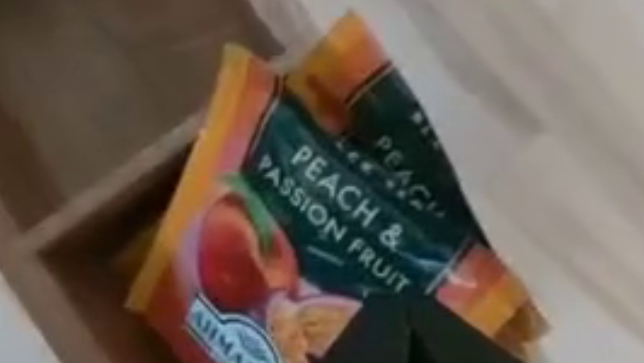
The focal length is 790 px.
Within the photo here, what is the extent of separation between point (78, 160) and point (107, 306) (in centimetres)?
4.6

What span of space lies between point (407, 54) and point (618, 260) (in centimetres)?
7.5

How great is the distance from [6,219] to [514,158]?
121 millimetres

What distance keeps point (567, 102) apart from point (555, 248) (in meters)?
0.037

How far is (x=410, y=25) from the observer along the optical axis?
203 mm

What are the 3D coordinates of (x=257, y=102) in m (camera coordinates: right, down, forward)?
(-0.012, -0.014, 0.143)

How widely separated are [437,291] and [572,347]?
0.076 m

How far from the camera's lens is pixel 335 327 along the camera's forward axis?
146 mm

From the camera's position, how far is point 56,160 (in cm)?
19.7

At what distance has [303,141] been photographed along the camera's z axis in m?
0.141

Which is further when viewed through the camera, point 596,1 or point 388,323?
point 596,1

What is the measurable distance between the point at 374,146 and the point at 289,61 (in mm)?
27

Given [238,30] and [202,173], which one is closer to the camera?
[202,173]

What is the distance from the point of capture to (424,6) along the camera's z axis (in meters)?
0.203

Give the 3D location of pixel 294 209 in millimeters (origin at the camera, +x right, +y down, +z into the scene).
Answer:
(-5, 5, 145)

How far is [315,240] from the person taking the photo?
14.4 centimetres

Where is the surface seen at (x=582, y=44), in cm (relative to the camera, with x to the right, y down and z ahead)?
(6.7, -3.5, 20.1)

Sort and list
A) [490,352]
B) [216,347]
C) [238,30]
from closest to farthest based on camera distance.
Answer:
[490,352]
[216,347]
[238,30]

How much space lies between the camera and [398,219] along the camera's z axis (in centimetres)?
14.0

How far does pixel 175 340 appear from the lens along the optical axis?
0.165 m

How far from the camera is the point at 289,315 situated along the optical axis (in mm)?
150

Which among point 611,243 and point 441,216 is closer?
point 441,216

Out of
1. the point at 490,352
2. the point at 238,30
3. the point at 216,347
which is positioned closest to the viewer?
the point at 490,352
